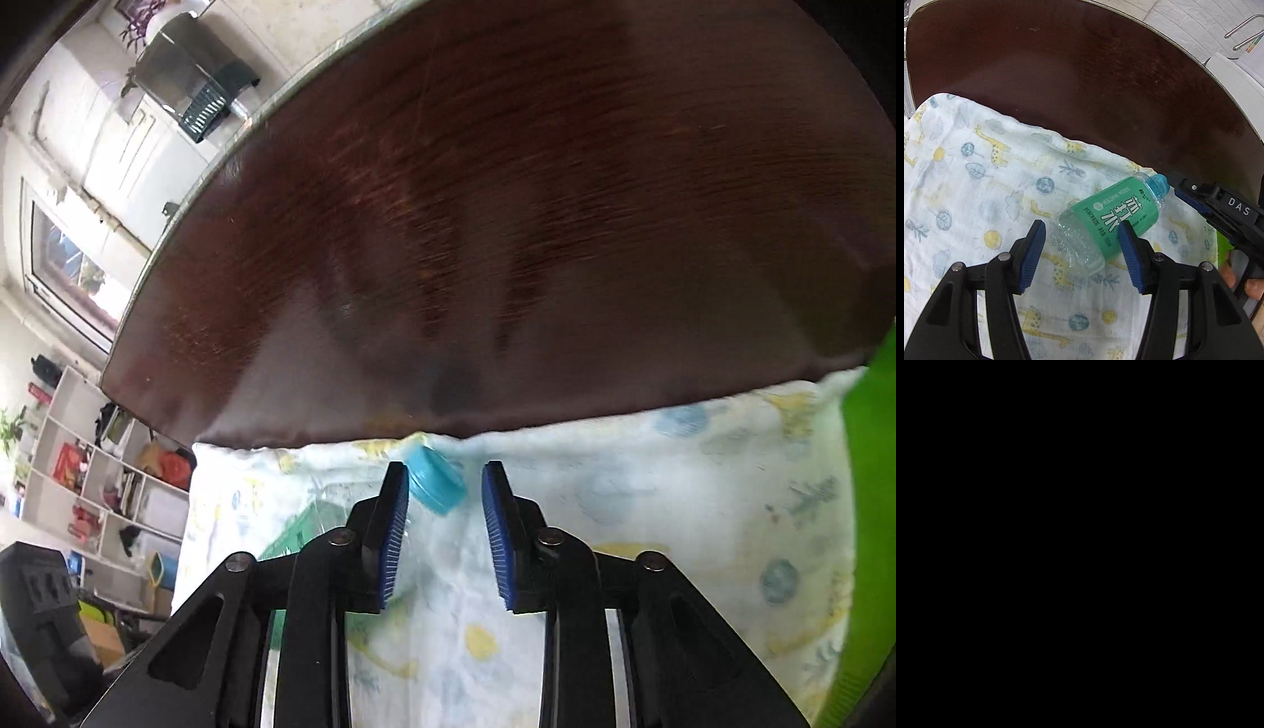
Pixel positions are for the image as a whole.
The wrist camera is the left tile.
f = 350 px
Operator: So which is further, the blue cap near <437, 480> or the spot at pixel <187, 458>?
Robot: the spot at pixel <187, 458>
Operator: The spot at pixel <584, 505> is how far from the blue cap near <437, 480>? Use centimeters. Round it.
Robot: approximately 6 cm
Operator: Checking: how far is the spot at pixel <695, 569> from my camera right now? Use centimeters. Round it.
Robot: approximately 10 cm
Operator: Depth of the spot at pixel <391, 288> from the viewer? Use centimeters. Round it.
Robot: approximately 9 cm
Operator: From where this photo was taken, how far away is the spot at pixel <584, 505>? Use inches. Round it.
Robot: approximately 5 in
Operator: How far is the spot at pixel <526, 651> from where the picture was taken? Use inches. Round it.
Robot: approximately 4 in
